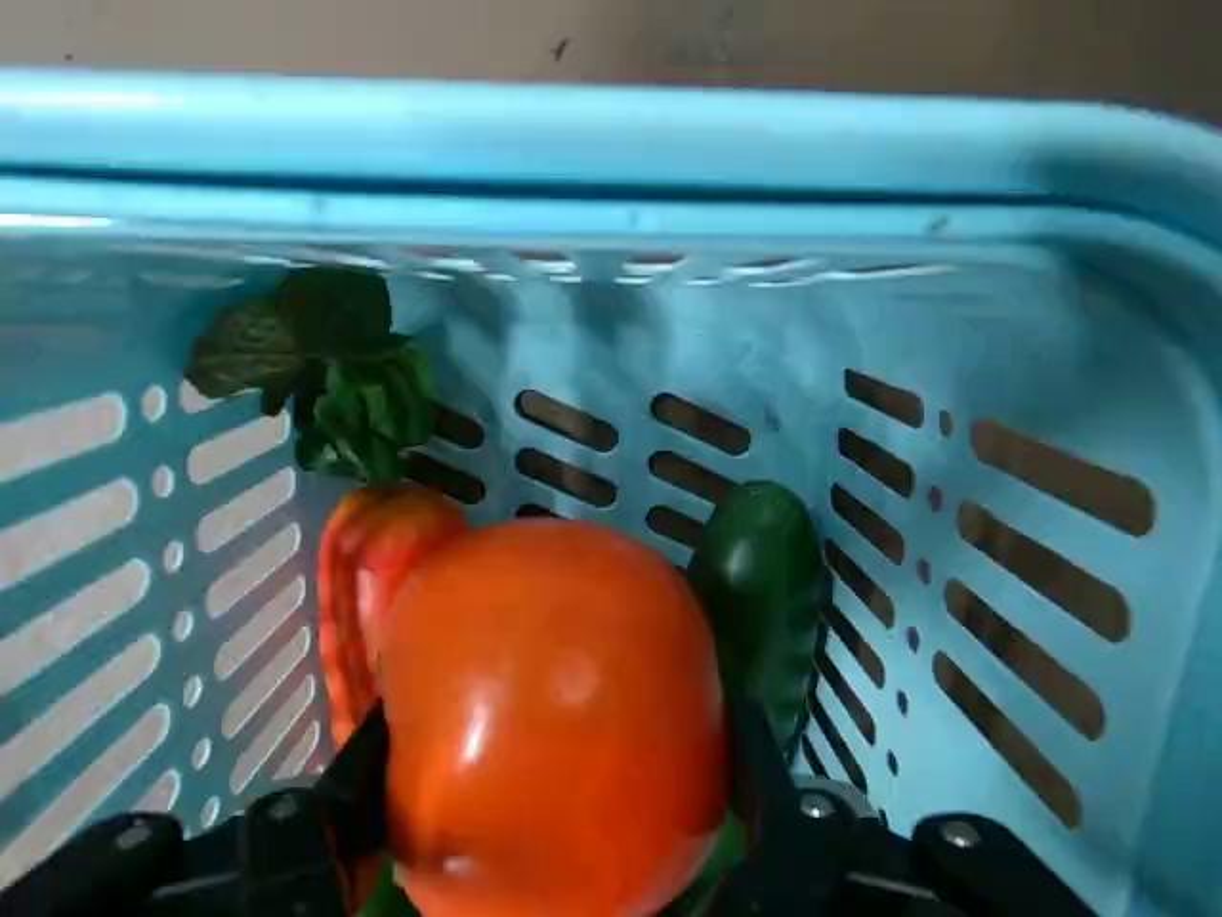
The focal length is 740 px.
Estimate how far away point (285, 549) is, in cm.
20.6
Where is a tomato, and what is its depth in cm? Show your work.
Location: (554, 692)
Endpoints: (391, 728), (723, 710)
Size in the image = √((723 − 391)² + (728 − 710)²) = 332 px
Real size ≈ 5.8 cm
Distance = focal length × real size ÷ size in the image = 740 × 5.8 ÷ 332 = 12.9 cm
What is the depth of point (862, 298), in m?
0.174
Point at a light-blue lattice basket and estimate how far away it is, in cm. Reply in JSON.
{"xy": [930, 314], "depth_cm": 14.4}
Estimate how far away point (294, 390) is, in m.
0.198
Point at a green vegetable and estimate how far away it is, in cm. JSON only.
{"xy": [312, 342], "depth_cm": 17.7}
